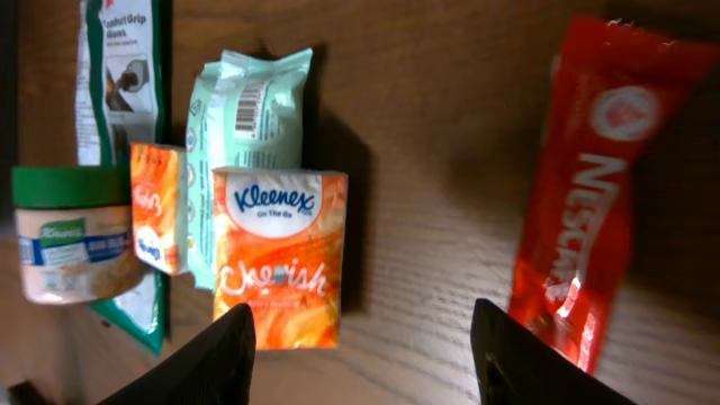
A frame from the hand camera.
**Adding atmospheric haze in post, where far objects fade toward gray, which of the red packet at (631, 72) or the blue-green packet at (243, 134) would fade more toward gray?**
the blue-green packet

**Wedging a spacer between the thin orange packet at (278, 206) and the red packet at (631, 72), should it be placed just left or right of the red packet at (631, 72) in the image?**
left

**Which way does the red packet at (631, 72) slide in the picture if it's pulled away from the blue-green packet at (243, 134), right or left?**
right

